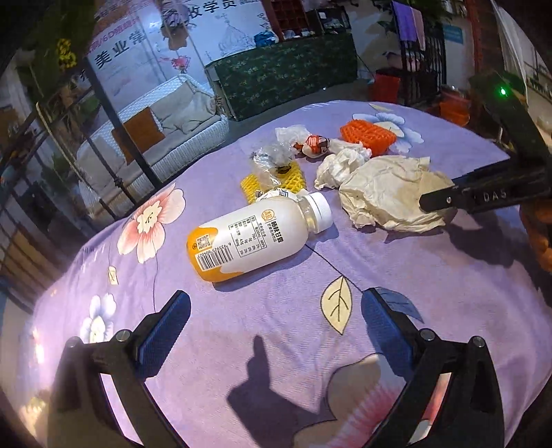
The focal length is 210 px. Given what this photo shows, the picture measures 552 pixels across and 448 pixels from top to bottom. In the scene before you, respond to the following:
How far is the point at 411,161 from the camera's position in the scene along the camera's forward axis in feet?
0.663

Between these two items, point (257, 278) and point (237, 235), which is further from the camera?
point (257, 278)

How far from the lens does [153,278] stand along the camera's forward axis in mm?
247

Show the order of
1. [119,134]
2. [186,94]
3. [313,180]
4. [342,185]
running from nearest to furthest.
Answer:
[342,185] < [313,180] < [119,134] < [186,94]

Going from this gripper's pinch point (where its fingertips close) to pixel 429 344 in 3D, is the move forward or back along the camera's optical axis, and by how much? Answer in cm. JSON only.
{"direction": "back", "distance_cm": 7.5}

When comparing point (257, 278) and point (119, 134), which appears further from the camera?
point (119, 134)

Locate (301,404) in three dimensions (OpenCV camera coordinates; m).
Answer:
(0.019, 0.133, 0.122)

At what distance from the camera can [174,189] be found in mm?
343

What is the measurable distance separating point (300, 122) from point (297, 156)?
111 millimetres

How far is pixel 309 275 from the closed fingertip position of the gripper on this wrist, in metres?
0.075

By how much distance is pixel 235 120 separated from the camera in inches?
79.17

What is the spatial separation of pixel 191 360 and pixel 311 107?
1.651 ft

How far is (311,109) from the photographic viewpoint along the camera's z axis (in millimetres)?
400

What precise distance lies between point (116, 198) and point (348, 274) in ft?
4.398

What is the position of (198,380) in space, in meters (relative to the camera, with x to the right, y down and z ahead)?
(-0.074, 0.139, 0.153)

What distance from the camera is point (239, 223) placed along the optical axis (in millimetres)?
187

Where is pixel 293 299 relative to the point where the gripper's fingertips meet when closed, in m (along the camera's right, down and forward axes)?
(0.015, 0.027, 0.057)

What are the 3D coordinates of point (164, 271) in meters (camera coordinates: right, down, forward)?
(-0.150, 0.052, 0.249)

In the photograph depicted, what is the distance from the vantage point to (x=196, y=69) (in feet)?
5.587

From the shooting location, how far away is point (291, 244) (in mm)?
195

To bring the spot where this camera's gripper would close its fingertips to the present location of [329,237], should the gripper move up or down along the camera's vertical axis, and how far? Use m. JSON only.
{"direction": "up", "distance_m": 0.029}

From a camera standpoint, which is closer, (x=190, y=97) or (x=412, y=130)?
(x=412, y=130)

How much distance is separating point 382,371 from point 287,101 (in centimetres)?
245.9

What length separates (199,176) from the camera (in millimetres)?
344

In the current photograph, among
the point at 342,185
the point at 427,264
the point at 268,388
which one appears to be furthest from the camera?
the point at 342,185

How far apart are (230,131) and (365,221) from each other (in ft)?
6.551

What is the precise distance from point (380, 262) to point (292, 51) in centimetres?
248.4
